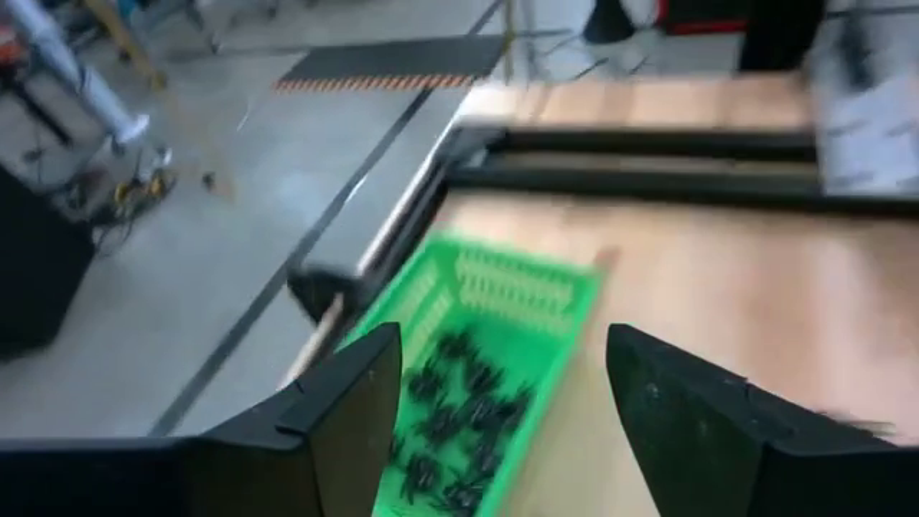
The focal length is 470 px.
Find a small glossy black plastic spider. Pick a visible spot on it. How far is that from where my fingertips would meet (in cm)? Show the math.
Where the fingertips would meet: pixel (506, 344), depth ≈ 11.0 cm
Small glossy black plastic spider: pixel (425, 379), depth ≈ 28.8 cm
Forward = object depth - fingertip depth = 28.8 - 11.0 = 17.8 cm
Right of the fingertips ≈ -3.4 cm
Down from the fingertips ≈ 5.3 cm
Total distance = √(forward² + right² + down²) = √(17.8² + (-3.4)² + 5.3²) = 18.9 cm
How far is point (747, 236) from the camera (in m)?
0.31
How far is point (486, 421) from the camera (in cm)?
26.2
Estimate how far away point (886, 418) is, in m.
0.22
